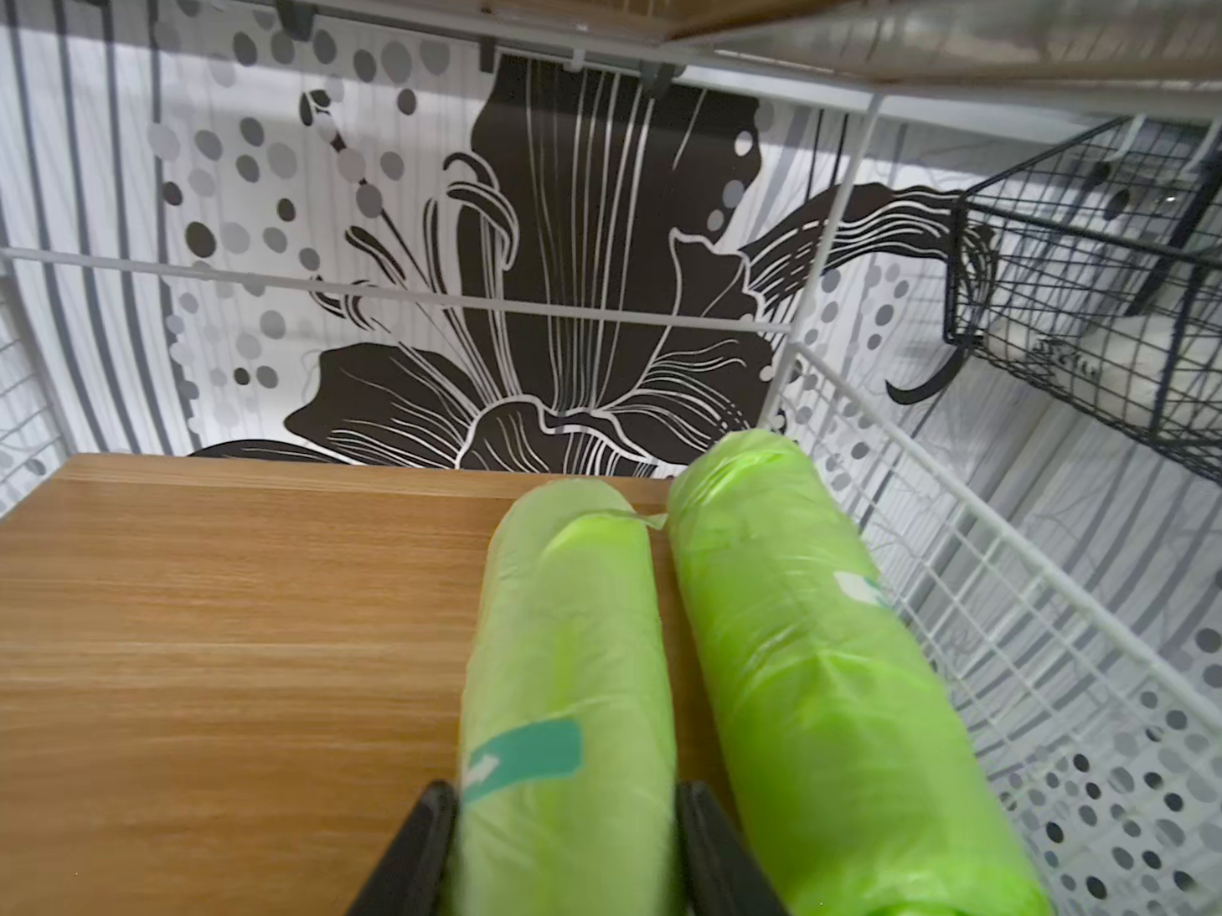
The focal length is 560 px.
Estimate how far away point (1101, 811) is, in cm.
38.0
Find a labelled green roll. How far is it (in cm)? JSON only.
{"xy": [883, 840], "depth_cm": 9.4}
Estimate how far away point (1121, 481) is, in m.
0.374
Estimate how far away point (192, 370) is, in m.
0.331
